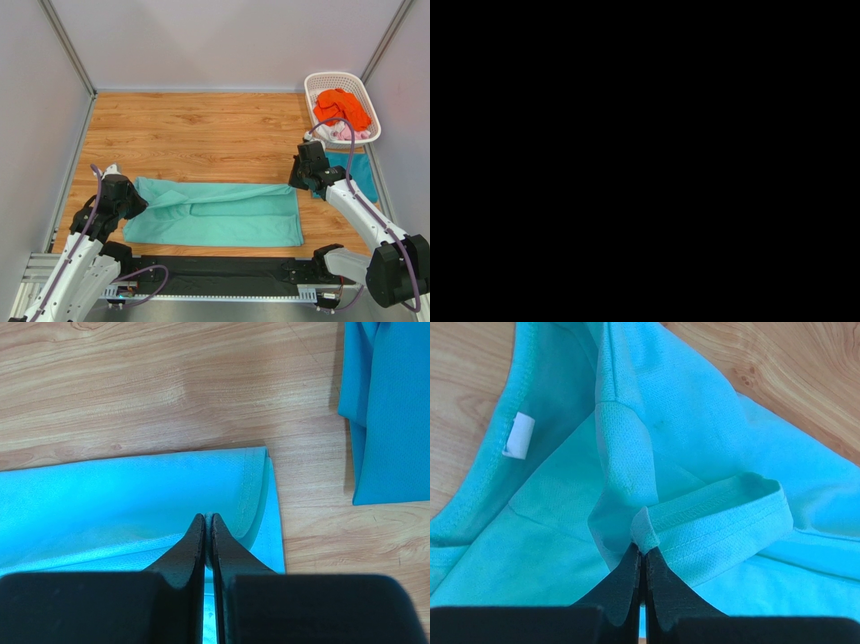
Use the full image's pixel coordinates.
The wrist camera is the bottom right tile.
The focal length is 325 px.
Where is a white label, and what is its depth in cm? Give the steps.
Position in the image: (518, 436)
Edges: (513, 457), (527, 416)
Size in the image = sqrt((527 - 513)**2 + (457 - 416)**2) = 43 px
Actual size ~ 2.7 cm
Depth = focal length * actual size / size in the image = 325 * 2.7 / 43 = 20.4 cm
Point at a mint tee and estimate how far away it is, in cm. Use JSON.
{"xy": [771, 569], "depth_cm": 33.2}
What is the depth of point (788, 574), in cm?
34.4
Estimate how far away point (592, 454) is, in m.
0.23
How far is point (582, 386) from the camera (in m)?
0.22
